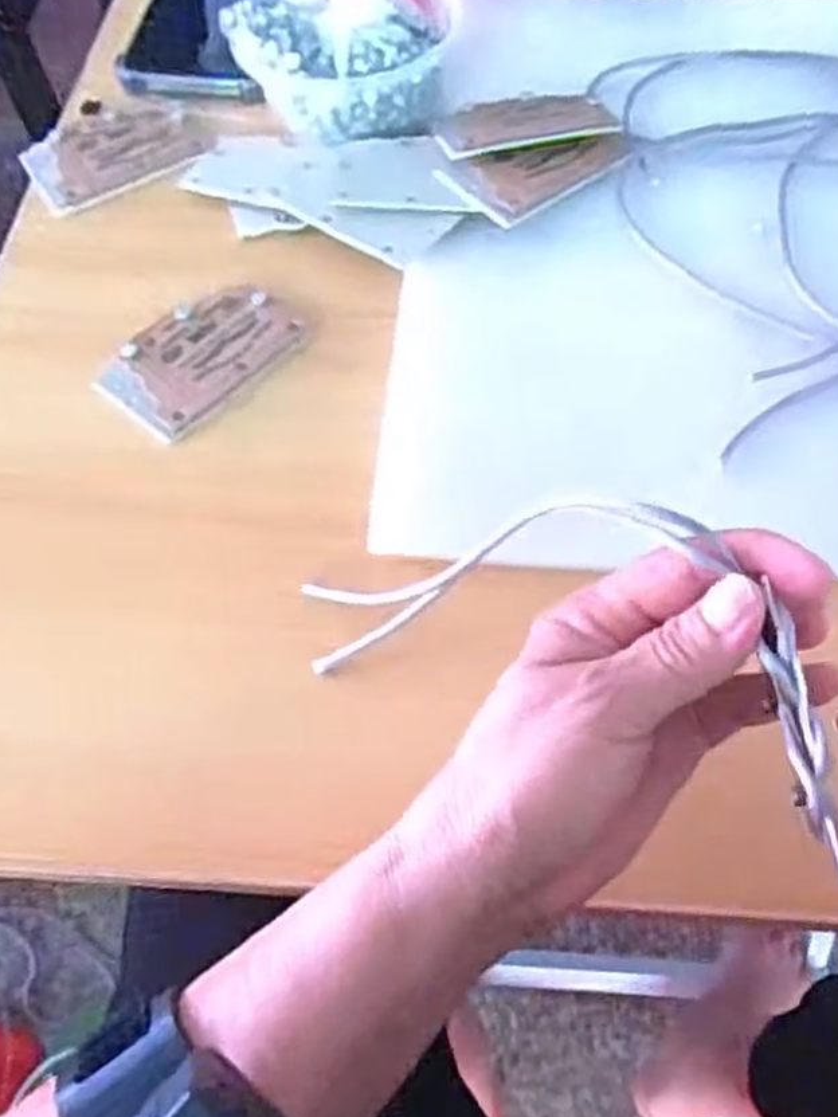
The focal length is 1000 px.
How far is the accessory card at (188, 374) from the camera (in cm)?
44.2
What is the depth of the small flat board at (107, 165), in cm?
50.5
